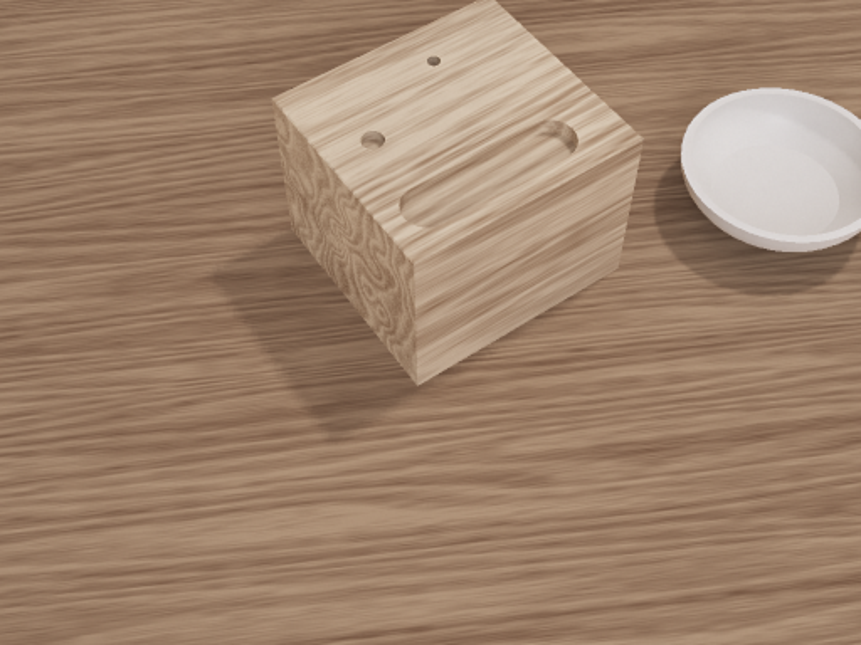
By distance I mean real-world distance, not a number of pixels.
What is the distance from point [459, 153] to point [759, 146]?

15.7 centimetres

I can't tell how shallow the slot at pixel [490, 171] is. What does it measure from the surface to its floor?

0.6 centimetres

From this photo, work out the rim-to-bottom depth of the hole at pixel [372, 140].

0.4 centimetres

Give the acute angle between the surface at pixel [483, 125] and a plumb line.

90 deg

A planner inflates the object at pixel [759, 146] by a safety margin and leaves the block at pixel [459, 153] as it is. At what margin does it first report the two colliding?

3.3 centimetres

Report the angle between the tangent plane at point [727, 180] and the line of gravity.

90 deg

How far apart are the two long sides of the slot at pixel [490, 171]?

1.8 centimetres

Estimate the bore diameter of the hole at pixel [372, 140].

0.8 centimetres

